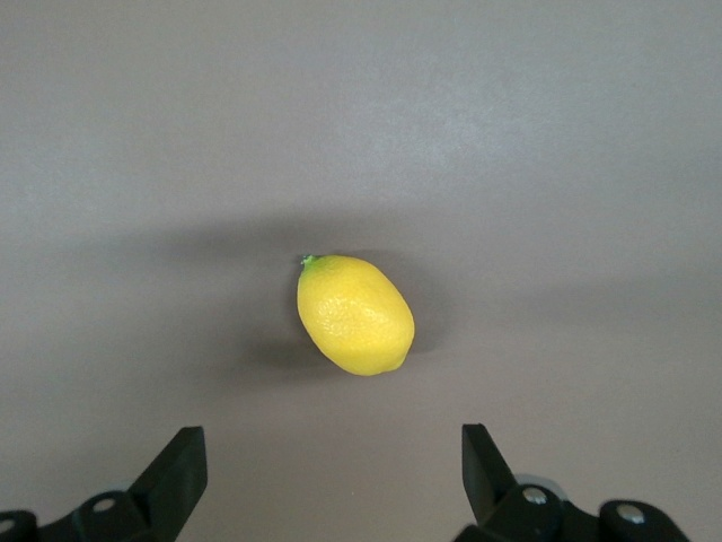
What depth would a depth sensor at the camera report for point x=141, y=505?
a) 113 cm b) 11 cm c) 24 cm d) 52 cm

b) 11 cm

How distant is point x=141, y=505 from point x=608, y=448?
a) 24 cm b) 55 cm c) 36 cm d) 83 cm

c) 36 cm

What distance is point x=578, y=44 from the camera at?
a) 29 cm b) 11 cm c) 18 cm d) 46 cm

a) 29 cm

Let me know the depth of point x=610, y=94.
a) 8 cm b) 57 cm c) 15 cm d) 29 cm

d) 29 cm

Can you see whether point x=608, y=448 or point x=222, y=61 is farther from the camera?
a) point x=222, y=61 b) point x=608, y=448

b) point x=608, y=448

Point x=41, y=62 is how far from the camera?
a) 15 cm b) 7 cm c) 29 cm

c) 29 cm

Between point x=578, y=44 and point x=41, y=62, how far is it?
a) 36 cm b) 23 cm

a) 36 cm

How far off is point x=323, y=421 from whoever took this picture?
a) 35 cm b) 21 cm

a) 35 cm

